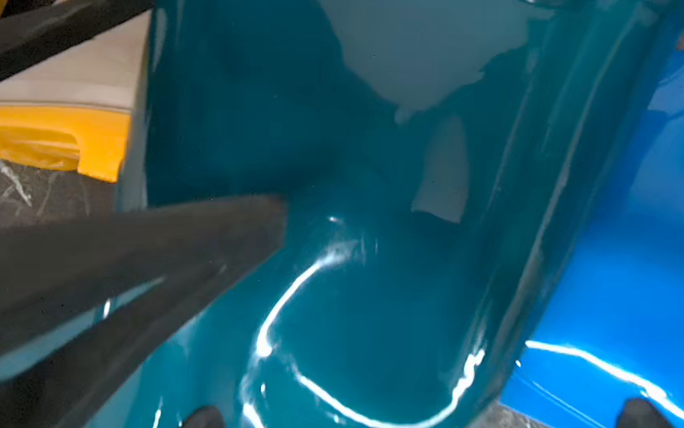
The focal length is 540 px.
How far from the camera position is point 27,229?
0.309ft

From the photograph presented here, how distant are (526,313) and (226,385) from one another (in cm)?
8.4

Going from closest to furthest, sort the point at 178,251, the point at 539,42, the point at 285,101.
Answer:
the point at 178,251 < the point at 539,42 < the point at 285,101

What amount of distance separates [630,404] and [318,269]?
0.084 meters

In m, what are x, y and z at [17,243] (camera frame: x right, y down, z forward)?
(-0.049, 0.003, 0.092)

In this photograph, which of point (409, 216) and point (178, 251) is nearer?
point (178, 251)

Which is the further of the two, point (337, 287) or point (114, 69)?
point (114, 69)

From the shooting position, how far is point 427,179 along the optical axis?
5.54 inches

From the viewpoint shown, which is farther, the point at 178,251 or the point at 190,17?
the point at 190,17

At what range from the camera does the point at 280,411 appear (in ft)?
0.520

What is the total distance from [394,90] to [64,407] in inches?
3.74

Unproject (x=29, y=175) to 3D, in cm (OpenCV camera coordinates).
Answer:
(-18.2, -2.5, 35.0)

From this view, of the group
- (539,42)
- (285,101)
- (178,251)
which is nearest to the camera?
(178,251)

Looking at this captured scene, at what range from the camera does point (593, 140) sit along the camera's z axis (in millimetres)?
123

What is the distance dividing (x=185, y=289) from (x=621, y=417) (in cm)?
8.7

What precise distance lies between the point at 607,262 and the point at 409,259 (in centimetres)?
7.2

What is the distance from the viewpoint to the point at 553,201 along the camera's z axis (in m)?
0.128

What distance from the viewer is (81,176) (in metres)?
0.334

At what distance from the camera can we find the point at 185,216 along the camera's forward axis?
0.109 metres

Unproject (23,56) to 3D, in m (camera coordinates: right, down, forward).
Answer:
(-0.094, -0.046, 0.171)

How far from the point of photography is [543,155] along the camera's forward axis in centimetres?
12.8

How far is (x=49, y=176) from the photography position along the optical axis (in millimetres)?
344

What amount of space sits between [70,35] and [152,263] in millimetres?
103
